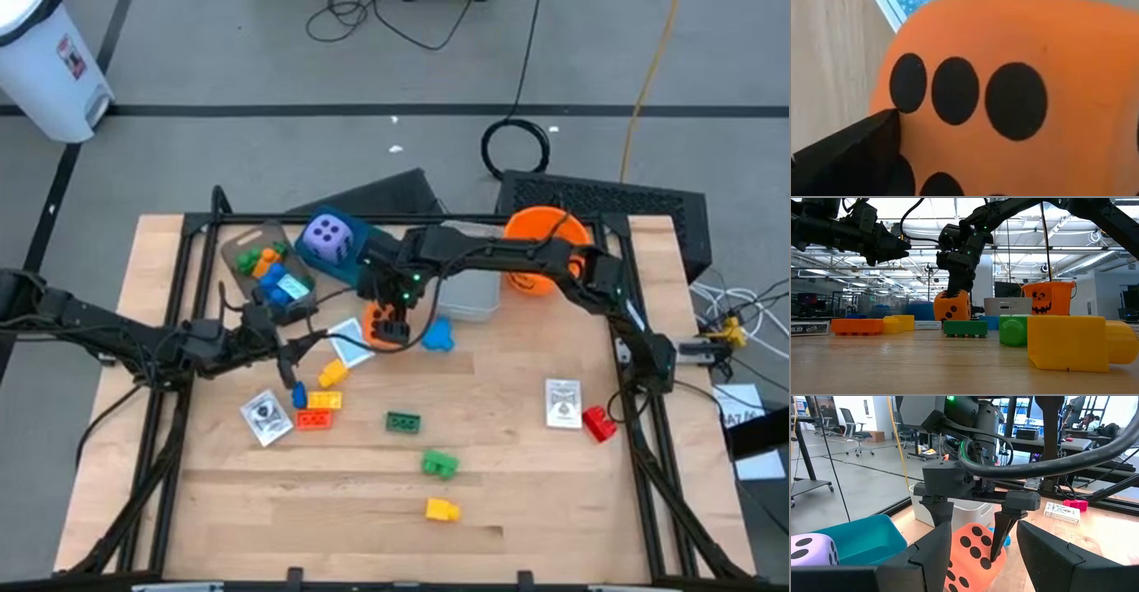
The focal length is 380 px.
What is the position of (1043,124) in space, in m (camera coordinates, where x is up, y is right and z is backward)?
(-0.006, 0.017, -0.083)

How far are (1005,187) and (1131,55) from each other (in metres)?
0.041

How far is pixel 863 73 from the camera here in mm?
178

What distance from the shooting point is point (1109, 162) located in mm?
77

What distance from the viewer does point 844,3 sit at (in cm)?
17.4

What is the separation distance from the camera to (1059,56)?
0.265ft

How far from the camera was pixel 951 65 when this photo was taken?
9.7cm

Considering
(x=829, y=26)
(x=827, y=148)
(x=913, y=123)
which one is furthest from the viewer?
(x=829, y=26)

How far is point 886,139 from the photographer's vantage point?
100 millimetres

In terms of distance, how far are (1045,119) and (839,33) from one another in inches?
4.97

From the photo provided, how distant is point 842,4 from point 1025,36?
117 mm

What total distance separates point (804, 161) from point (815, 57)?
0.382 ft

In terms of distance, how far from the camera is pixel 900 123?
4.24 inches

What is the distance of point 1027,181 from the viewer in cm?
8.5

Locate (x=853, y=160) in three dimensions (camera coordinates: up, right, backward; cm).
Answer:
(-1.3, -2.3, -8.5)

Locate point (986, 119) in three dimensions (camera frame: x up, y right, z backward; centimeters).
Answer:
(-0.5, 0.5, -9.1)

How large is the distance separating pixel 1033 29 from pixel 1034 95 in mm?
15

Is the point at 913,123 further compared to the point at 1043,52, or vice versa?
the point at 913,123

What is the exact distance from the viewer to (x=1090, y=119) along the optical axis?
7.8cm

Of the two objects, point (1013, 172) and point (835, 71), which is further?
point (835, 71)

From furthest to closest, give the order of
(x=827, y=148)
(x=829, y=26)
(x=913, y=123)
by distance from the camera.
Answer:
1. (x=829, y=26)
2. (x=913, y=123)
3. (x=827, y=148)

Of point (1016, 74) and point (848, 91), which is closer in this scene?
point (1016, 74)

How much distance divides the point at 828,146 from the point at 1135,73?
6.7 centimetres
